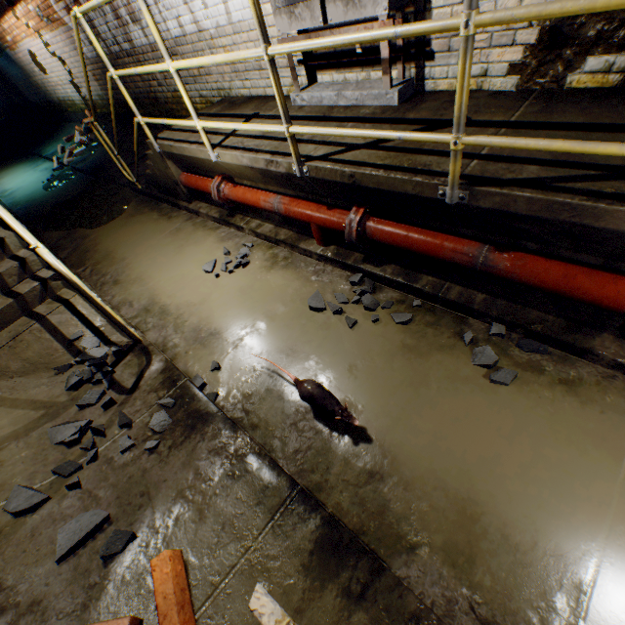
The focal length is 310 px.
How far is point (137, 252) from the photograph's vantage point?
4266mm

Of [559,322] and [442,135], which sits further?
[559,322]

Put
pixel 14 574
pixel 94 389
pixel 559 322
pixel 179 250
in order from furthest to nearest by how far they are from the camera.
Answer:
1. pixel 179 250
2. pixel 94 389
3. pixel 559 322
4. pixel 14 574

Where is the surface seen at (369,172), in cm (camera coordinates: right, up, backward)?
(39, 96, -213)

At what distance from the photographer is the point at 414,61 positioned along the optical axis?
108 inches

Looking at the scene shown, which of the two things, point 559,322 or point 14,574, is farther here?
point 559,322

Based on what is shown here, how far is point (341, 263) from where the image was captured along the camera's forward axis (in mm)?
2973

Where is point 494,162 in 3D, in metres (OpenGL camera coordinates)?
(1.08, 0.89, -1.85)

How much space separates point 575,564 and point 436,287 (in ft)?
5.62

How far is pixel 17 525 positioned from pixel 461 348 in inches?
114

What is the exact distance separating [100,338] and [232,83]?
3793 mm

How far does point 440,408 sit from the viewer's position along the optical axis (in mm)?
1982

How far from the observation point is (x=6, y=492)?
6.14 feet

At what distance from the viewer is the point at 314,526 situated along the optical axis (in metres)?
1.62

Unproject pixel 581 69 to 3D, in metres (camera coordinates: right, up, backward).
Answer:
(1.84, 1.66, -2.13)

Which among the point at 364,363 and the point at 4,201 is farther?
the point at 4,201

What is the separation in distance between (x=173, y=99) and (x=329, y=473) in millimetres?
6486

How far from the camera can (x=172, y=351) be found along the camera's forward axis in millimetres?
2887

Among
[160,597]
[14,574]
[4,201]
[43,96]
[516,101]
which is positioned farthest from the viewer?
[43,96]

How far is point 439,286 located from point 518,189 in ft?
3.06

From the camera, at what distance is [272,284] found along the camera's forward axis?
3152 mm

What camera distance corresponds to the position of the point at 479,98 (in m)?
2.48

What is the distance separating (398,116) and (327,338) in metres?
1.95
